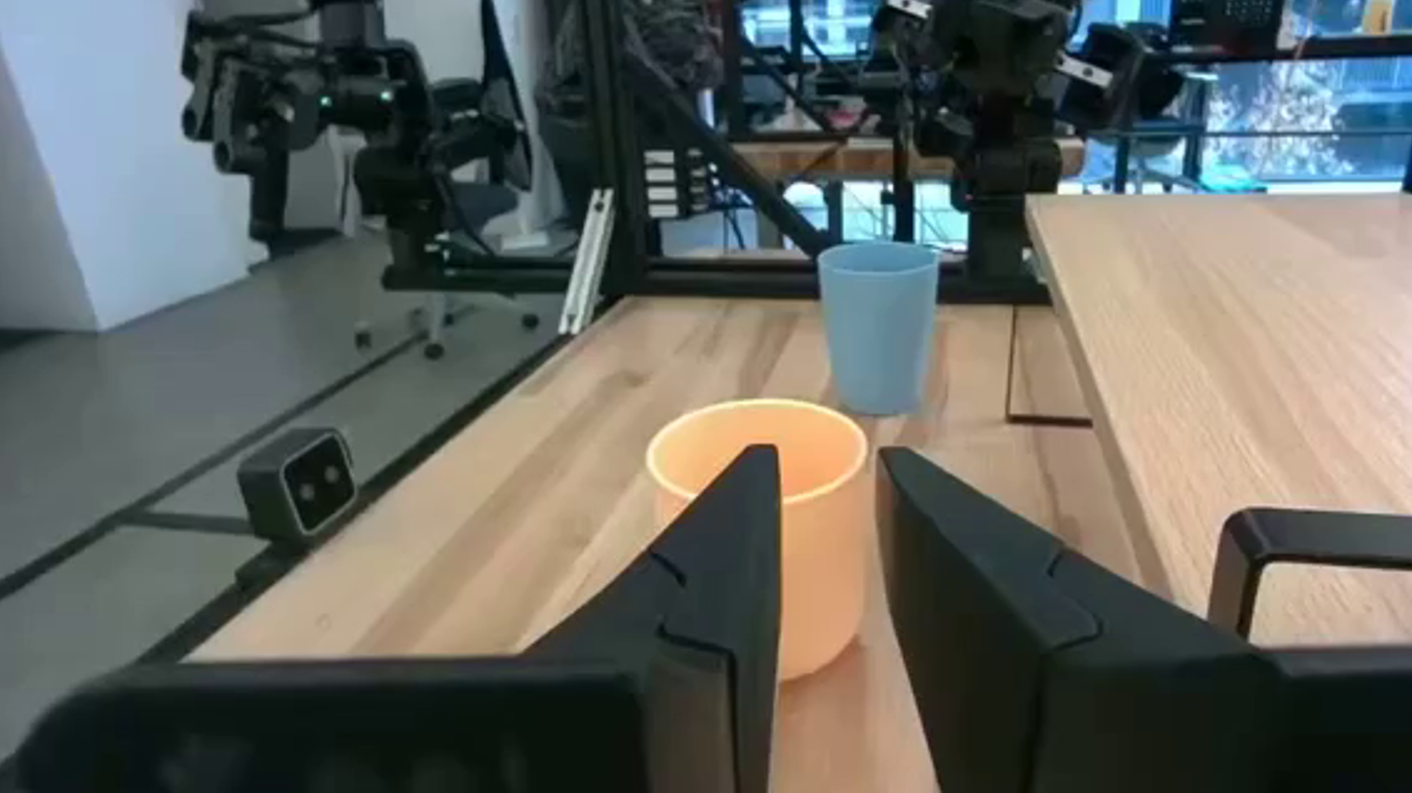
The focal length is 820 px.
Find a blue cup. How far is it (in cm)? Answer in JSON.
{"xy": [874, 320], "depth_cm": 50.7}
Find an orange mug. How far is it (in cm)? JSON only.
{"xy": [824, 549], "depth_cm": 29.8}
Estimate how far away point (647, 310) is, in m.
0.773
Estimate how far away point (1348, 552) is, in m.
0.146
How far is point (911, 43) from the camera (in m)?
0.571
